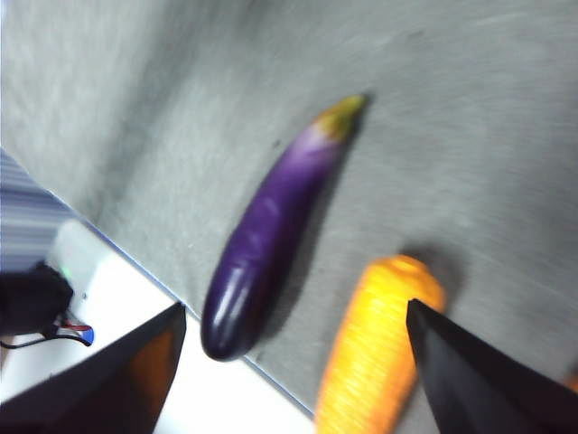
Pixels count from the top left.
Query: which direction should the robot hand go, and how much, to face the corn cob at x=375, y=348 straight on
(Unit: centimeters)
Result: 4.1 centimetres right, 7.2 centimetres down
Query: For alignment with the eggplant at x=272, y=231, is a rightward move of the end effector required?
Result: no
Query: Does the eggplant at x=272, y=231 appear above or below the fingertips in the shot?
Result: above
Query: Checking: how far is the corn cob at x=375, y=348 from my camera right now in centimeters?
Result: 21.7 centimetres
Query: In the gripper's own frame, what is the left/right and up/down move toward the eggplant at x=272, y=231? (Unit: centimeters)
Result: 1.6 centimetres left, 3.0 centimetres down
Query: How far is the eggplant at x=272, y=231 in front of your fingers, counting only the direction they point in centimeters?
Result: 13.3 centimetres
